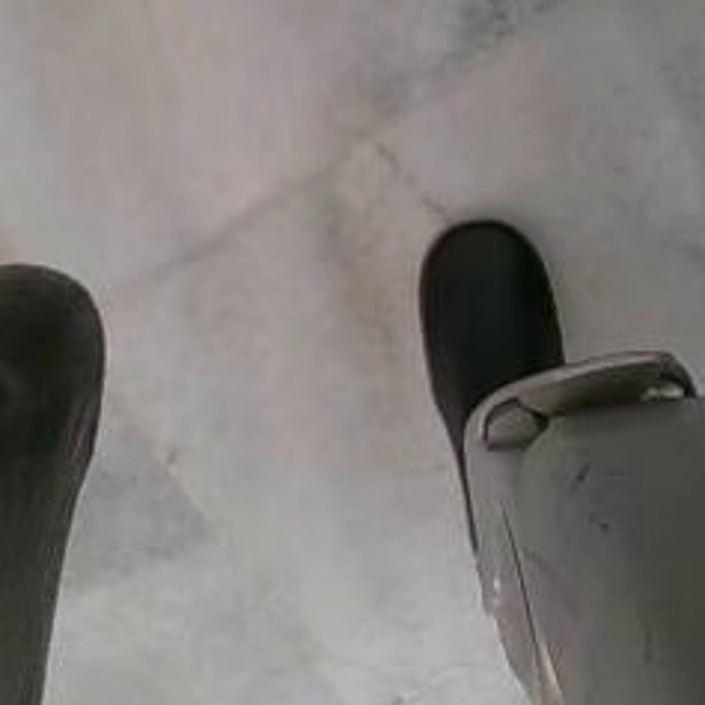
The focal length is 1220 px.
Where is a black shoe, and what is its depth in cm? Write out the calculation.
Location: (489, 316)
Endpoints: (426, 364), (561, 337)
Size in pixels = sqrt((561 - 426)**2 + (364 - 337)**2) = 138 px
True size ~ 7.0 cm
Distance from the camera = focal length * true size / size in pixels = 1220 * 7.0 / 138 = 61.9 cm
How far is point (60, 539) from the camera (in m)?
0.094
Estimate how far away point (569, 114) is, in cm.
63.8
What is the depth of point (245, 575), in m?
0.672
